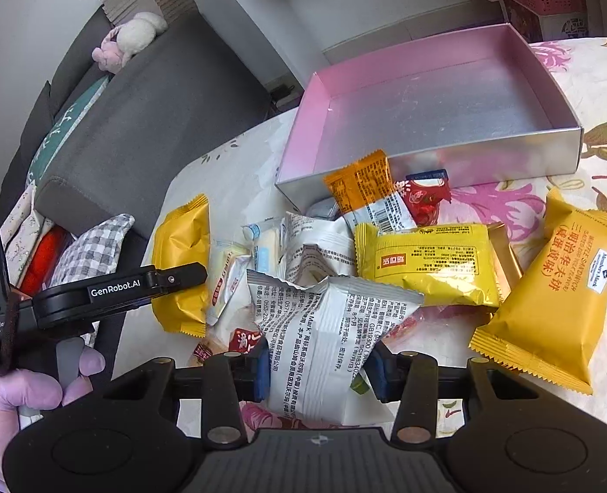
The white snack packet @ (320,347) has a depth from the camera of 11.4 centimetres.
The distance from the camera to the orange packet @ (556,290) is 12.5 centimetres.
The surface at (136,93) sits 60.4 centimetres from the camera.
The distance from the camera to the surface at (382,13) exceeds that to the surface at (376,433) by 86.8 centimetres.
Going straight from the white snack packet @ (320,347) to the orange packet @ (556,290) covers 12.2 centimetres.
